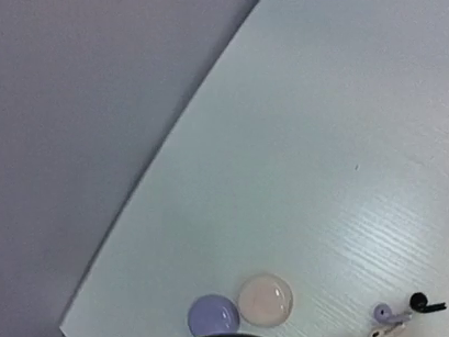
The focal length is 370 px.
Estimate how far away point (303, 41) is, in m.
0.38
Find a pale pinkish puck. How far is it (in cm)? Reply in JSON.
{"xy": [266, 301], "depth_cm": 32.5}
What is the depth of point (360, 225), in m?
0.32
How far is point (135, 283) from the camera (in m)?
0.40
